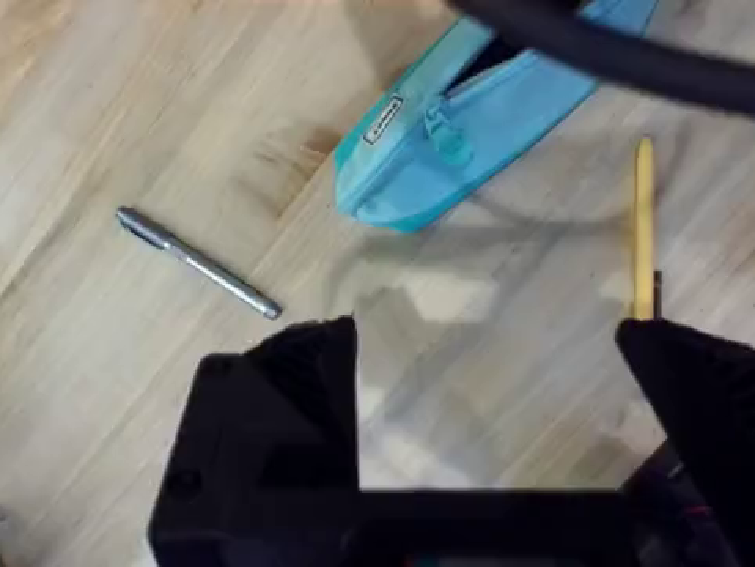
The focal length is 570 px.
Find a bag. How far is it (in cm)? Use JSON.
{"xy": [472, 117], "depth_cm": 30.5}
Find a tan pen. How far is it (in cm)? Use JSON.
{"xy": [642, 221], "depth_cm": 35.7}
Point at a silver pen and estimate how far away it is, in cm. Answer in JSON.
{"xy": [200, 263], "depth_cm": 41.3}
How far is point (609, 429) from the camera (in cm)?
36.9
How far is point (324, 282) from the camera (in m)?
0.40
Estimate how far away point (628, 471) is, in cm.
36.7
